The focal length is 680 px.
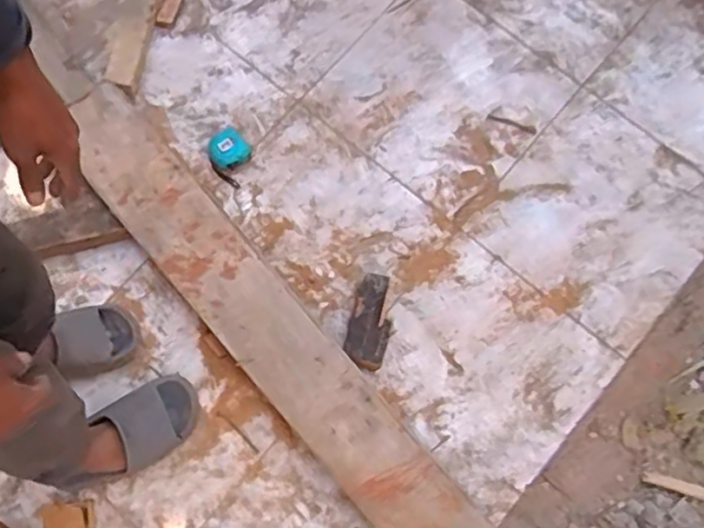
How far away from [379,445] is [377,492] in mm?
77

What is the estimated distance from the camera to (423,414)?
4.083 ft

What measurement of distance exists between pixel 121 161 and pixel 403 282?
57.4 cm

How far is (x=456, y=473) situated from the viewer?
1.22 meters

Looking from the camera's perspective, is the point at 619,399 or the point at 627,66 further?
the point at 627,66

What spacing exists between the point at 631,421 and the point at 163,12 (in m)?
1.21

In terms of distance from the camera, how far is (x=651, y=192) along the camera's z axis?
147.1 centimetres

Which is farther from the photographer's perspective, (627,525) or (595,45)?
(595,45)

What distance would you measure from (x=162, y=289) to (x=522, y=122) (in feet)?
2.62

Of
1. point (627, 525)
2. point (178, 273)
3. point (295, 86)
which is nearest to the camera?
point (178, 273)

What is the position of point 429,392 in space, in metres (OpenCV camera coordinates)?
(0.136, 0.237, 1.262)

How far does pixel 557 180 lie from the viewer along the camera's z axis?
145.3 cm

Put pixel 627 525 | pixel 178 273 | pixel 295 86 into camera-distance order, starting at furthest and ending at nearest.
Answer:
pixel 295 86 → pixel 627 525 → pixel 178 273

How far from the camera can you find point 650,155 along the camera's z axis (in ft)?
4.88

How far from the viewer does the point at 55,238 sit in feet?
3.94

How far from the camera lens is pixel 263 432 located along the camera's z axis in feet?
3.88

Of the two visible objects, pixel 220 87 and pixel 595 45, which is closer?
pixel 220 87

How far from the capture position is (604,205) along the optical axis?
4.689 ft

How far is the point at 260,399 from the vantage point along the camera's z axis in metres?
1.20

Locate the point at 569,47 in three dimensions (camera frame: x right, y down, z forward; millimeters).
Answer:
(435, -438, 1552)

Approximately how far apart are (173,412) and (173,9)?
839mm

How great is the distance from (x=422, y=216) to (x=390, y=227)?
0.221 feet

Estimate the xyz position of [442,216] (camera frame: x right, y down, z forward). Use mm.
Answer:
(167, -87, 1382)
